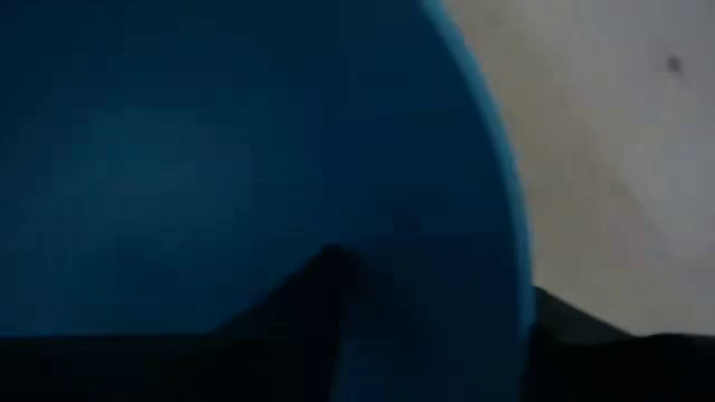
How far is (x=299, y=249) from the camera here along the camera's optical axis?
12.1 cm

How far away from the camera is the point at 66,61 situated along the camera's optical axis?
10.6 cm

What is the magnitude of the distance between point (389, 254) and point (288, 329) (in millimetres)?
45

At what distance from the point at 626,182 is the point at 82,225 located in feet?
0.63

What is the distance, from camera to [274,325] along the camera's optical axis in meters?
0.06

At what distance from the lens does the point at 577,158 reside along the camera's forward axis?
0.427 ft

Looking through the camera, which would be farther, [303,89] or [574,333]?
[303,89]

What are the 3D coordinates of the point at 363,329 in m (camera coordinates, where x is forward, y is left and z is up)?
(0.112, -0.001, -0.039)

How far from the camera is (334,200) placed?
0.365 feet

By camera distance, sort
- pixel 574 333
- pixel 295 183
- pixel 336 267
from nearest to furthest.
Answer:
pixel 574 333 → pixel 336 267 → pixel 295 183

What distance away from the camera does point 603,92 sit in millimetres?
131

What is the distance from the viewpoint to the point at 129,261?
122mm

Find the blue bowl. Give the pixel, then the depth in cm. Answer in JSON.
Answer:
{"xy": [223, 145], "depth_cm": 11.8}

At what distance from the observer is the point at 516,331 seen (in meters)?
0.07

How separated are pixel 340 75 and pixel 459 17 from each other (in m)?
0.07

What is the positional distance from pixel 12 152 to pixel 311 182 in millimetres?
94

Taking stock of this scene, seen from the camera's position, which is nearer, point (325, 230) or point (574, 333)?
point (574, 333)

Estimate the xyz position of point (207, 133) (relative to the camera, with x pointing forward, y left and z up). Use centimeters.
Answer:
(11.7, 4.9, 2.2)
